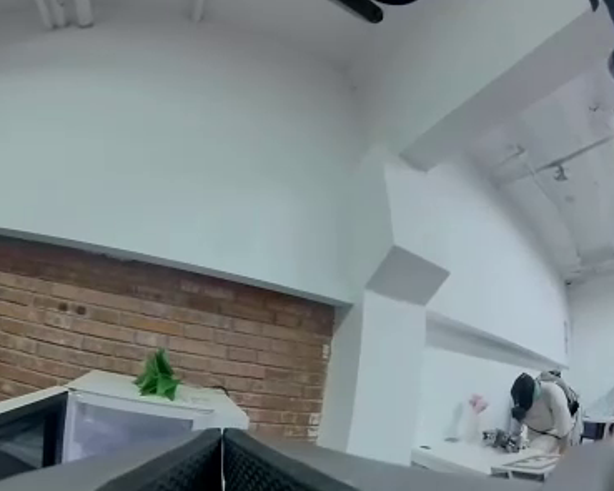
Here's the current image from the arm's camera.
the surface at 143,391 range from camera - 0.42 m
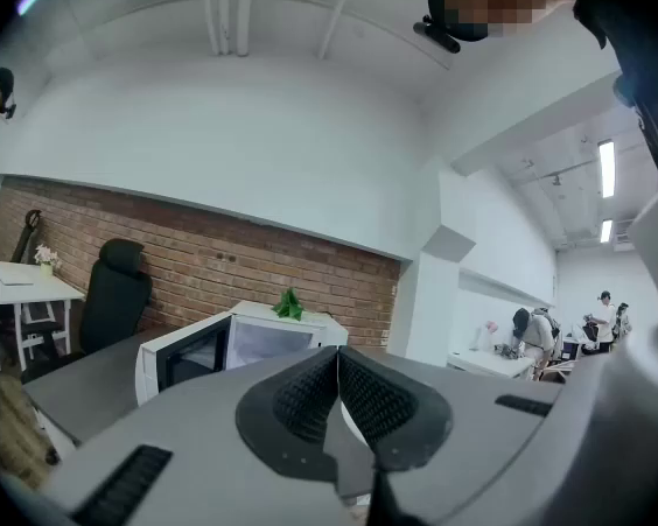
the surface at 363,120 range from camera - 1.08 m
